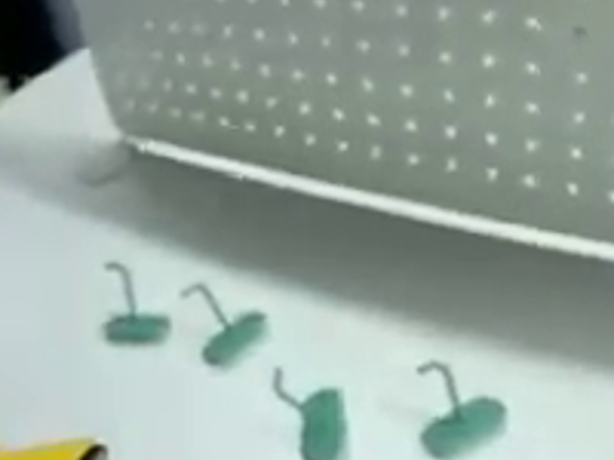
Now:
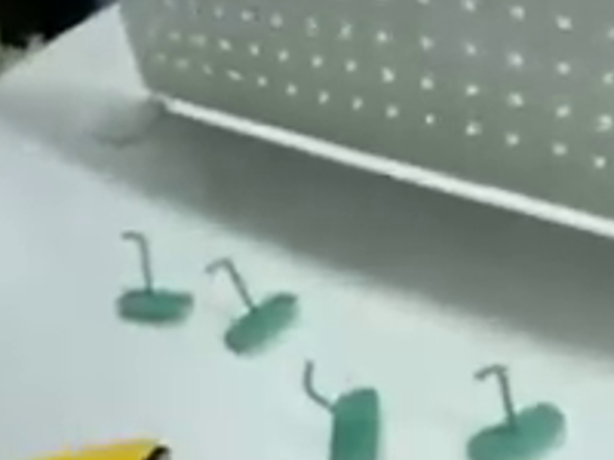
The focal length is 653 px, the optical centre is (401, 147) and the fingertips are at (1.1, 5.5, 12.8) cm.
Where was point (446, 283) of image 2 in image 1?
[402, 296]
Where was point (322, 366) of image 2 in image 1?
[290, 372]
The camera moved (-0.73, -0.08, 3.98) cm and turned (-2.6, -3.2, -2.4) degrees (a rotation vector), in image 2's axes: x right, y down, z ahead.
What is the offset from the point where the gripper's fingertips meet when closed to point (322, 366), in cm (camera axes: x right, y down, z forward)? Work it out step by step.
In image 1: (290, 372)
Lens distortion: too large to triangulate
Estimated depth ≈ 30.7 cm
Right of the camera ≈ -3.9 cm
Down from the camera ≈ 10.8 cm
Offset = (right, down, depth) - fingertips = (-3.9, 10.8, 30.7) - (1.1, 5.5, 12.8) = (-5.0, 5.3, 17.9) cm
Between the fingers? no
